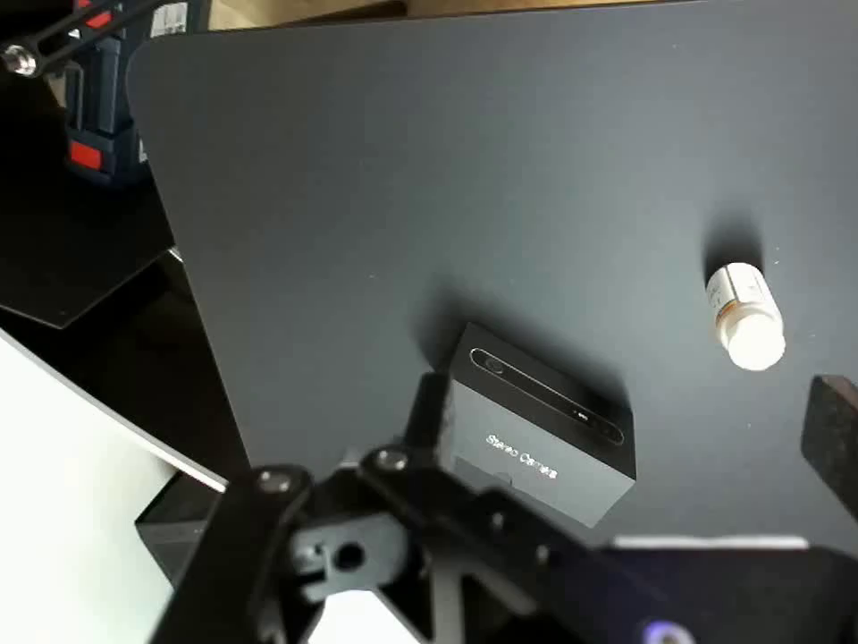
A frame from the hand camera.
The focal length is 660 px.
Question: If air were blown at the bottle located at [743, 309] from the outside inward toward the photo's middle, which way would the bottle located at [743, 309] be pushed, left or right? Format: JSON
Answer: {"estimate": "left"}

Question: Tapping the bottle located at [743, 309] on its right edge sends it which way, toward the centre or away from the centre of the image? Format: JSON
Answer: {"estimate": "toward the centre"}

